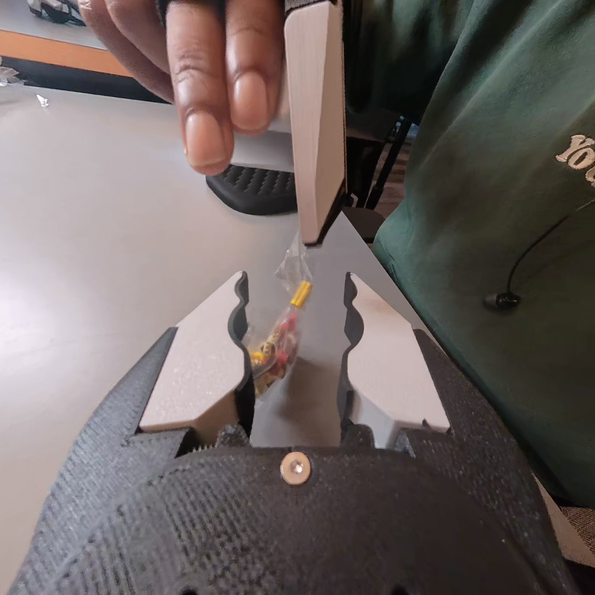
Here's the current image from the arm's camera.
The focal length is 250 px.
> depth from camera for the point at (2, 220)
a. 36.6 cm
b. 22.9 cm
b
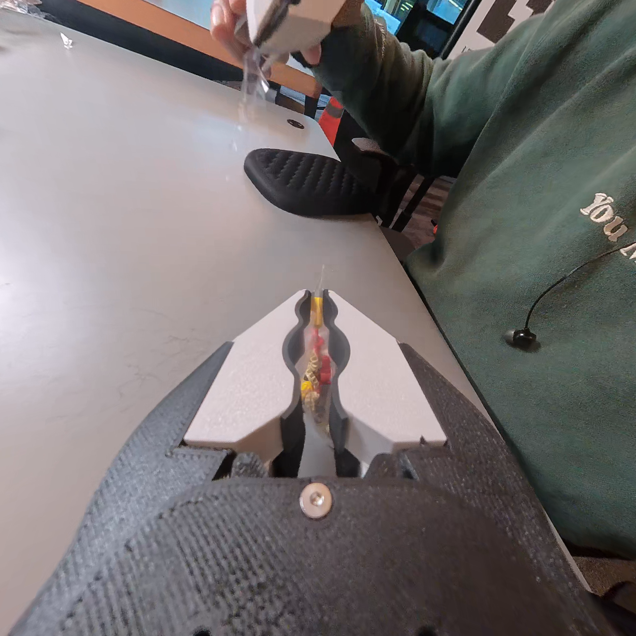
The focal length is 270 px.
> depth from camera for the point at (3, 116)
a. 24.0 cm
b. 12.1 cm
a
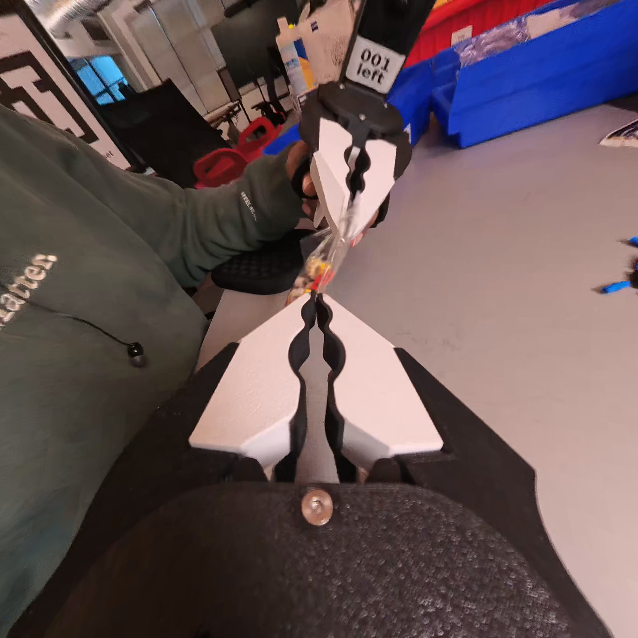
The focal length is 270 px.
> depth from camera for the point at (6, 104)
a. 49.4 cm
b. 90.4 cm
a
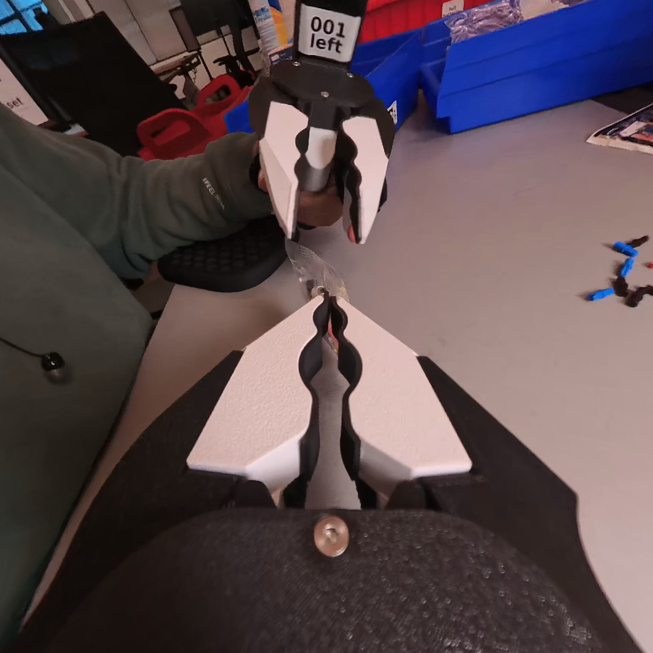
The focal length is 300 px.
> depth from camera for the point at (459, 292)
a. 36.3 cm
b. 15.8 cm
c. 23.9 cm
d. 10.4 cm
c
